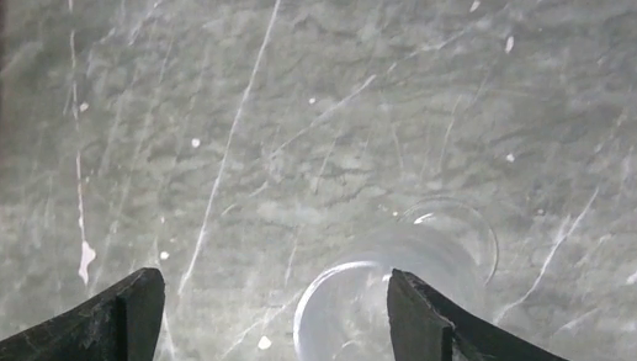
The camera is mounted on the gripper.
Input: Pixel (482, 144) or pixel (20, 356): which one is farther away from the camera?
Output: pixel (482, 144)
Input: which is nearer, pixel (375, 146) or pixel (52, 176)
Output: pixel (375, 146)
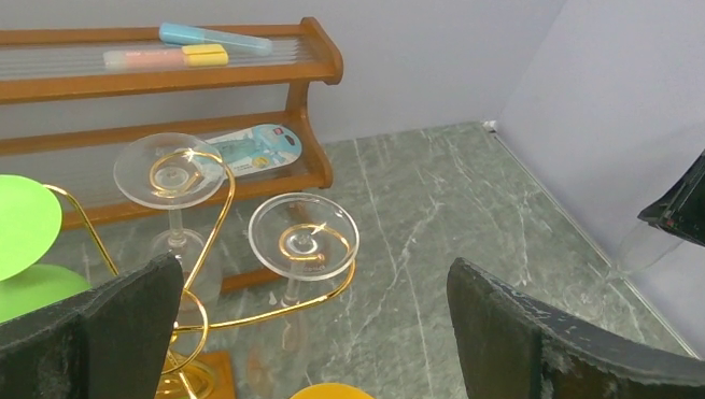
Input: Pixel (280, 188) or pixel (570, 96): which one is farther away from the camera?
Output: pixel (570, 96)
Input: which is nearer, pixel (284, 69) or pixel (473, 354)
Output: pixel (473, 354)
